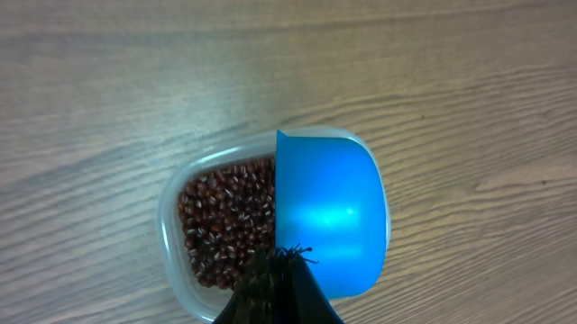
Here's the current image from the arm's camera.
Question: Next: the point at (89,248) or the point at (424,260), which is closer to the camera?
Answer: The point at (89,248)

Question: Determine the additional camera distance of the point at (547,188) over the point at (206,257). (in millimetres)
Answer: About 156 mm

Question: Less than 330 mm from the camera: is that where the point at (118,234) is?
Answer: Yes

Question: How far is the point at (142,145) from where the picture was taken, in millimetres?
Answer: About 242 mm

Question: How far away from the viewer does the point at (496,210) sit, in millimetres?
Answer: About 338 mm

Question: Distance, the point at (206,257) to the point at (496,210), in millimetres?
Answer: About 329 mm

